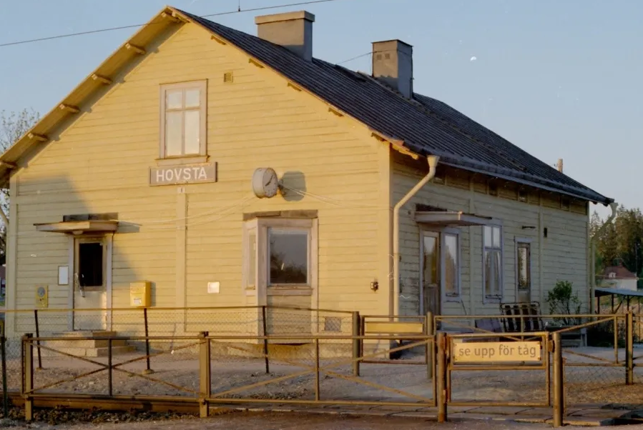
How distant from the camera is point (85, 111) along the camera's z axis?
24.0m

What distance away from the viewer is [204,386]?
14.0m

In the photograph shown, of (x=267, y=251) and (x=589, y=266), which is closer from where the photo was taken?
(x=267, y=251)

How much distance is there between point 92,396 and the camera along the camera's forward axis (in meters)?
15.5

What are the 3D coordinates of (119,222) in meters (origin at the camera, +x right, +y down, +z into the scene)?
(-4.48, 0.17, 23.37)

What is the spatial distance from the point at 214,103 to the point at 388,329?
21.7 ft

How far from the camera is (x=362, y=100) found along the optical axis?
23.6 meters

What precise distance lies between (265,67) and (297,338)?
9126mm

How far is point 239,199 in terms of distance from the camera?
21.9 metres

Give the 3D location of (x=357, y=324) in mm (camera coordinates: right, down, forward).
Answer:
(593, 1782, 16990)

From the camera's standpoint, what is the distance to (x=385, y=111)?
937 inches

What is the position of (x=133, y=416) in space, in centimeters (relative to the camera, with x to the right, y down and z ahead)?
(-261, 281, 1465)

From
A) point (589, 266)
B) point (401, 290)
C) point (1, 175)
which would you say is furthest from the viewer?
point (589, 266)

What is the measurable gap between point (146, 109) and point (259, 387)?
9024 mm

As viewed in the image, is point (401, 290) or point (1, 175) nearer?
point (401, 290)

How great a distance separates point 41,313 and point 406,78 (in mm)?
12066

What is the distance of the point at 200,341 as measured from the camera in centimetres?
1372

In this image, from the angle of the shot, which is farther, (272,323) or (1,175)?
(1,175)

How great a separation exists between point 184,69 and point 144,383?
7.87 metres

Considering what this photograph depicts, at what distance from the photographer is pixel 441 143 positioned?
22.7 meters

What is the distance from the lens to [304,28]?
2567cm

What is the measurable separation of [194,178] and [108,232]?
99.8 inches

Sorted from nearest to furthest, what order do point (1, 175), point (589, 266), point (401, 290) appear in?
point (401, 290) < point (1, 175) < point (589, 266)
